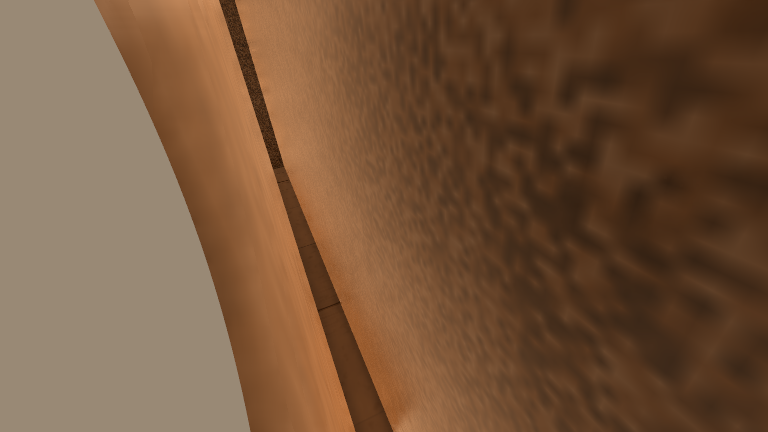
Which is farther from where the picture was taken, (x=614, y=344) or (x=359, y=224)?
(x=359, y=224)

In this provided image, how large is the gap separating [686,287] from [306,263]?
1.97m

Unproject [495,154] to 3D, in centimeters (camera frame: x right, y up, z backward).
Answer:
(6.2, 3.4, -17.8)

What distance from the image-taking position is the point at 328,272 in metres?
1.82

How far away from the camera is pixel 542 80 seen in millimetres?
136

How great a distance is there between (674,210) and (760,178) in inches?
0.88

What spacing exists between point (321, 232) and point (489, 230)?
1291 millimetres

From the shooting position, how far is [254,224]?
46mm

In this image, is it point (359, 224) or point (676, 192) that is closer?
point (676, 192)

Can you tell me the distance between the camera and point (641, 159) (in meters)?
0.11

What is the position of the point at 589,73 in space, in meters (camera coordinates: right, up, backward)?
(0.075, 0.052, -0.117)

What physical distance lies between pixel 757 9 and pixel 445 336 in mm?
318

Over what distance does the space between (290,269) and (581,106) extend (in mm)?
125

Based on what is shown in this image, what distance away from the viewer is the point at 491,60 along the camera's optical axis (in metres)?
0.16

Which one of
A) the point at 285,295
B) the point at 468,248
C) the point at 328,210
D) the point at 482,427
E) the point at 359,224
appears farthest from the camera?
the point at 328,210

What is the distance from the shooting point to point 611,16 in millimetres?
104

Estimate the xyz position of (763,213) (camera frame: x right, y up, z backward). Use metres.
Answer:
(0.100, 0.001, -0.085)

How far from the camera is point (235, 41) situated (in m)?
2.79

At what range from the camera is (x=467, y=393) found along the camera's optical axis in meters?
0.33

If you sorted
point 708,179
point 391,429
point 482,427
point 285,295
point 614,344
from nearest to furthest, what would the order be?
1. point 285,295
2. point 708,179
3. point 614,344
4. point 482,427
5. point 391,429

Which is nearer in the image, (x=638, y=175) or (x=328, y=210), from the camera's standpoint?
(x=638, y=175)

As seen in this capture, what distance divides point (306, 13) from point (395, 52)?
32.2 cm

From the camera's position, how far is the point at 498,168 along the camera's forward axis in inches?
7.06
